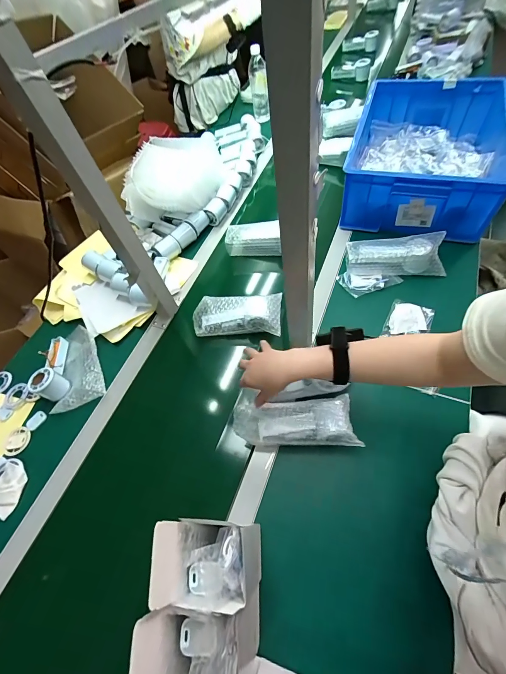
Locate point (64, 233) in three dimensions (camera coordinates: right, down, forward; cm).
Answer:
(-74.0, -40.7, 120.4)

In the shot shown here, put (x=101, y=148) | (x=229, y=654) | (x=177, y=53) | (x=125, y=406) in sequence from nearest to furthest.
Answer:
(x=229, y=654), (x=125, y=406), (x=177, y=53), (x=101, y=148)

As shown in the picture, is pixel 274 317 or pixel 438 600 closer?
pixel 438 600

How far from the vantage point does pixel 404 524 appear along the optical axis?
1.620 feet

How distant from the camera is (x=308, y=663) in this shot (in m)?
0.410

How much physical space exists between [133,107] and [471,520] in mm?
1546

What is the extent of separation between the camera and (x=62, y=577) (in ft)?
1.866

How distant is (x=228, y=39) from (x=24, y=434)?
4.411ft

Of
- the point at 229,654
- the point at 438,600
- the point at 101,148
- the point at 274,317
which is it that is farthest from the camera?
the point at 101,148

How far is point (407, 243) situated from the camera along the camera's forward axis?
675mm

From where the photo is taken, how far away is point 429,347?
0.381 meters

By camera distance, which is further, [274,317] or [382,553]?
[274,317]

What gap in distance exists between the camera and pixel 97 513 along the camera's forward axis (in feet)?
2.146

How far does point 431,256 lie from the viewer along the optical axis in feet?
2.167

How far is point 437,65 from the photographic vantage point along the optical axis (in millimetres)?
1075

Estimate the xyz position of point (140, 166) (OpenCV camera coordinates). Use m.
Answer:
(-0.318, -0.482, 0.865)

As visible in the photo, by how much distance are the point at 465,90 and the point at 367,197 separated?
0.427 metres

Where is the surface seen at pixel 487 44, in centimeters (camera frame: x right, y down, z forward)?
(78.2, -97.6, 102.3)

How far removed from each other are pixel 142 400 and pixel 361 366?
1.802 feet

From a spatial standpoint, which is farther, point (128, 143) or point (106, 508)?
point (128, 143)

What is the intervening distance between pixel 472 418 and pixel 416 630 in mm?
325

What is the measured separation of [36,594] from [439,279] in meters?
1.008

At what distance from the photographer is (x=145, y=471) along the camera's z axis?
72.9 centimetres
